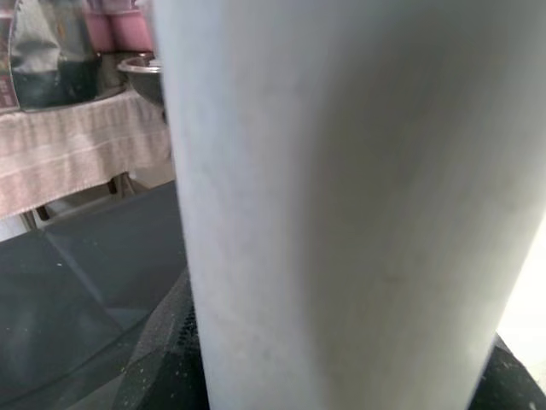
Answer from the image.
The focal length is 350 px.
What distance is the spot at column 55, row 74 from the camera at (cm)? 70.3cm
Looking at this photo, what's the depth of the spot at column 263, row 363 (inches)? 2.4in
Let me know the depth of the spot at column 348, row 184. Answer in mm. 46mm
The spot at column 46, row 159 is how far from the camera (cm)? 73.5cm
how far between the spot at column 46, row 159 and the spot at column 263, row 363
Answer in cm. 83.7cm
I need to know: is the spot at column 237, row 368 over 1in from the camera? Yes
